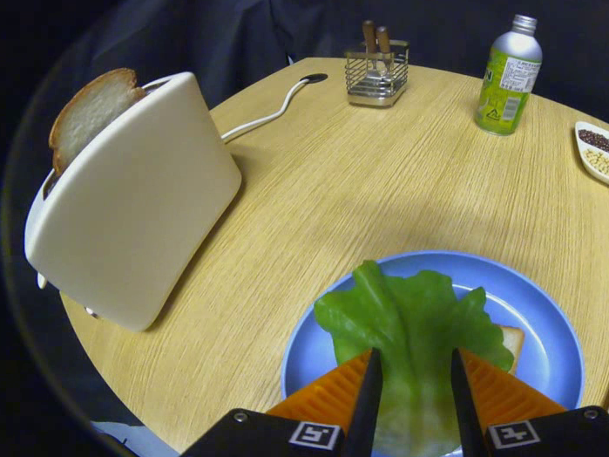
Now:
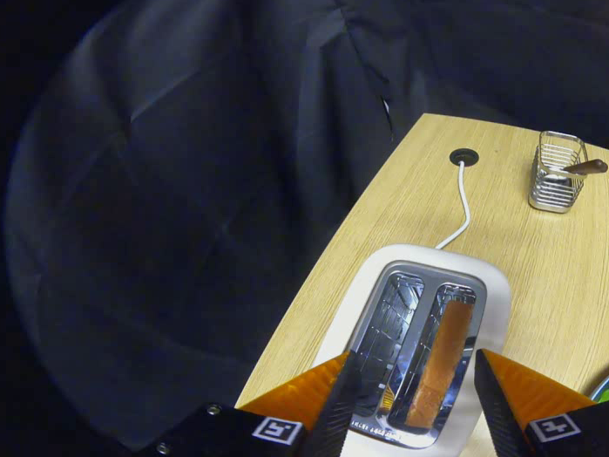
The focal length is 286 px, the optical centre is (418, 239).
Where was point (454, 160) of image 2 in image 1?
[302, 80]
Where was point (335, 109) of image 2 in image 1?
[243, 61]
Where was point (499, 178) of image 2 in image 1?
[334, 88]
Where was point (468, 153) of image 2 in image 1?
[319, 76]
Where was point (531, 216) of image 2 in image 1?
[345, 110]
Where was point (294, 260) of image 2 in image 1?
hidden
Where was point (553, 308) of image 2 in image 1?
[323, 182]
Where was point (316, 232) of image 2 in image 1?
hidden
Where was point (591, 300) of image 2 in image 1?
[377, 178]
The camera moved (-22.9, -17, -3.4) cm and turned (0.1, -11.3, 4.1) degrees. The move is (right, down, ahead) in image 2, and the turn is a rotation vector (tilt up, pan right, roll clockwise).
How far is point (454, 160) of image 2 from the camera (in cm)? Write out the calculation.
Match in image 1: (302, 80)
Lens distortion: too large to triangulate
Depth: about 52.7 cm
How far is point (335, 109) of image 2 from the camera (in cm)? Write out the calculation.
Match in image 1: (243, 61)
Lens distortion: too large to triangulate
Depth: about 73.7 cm
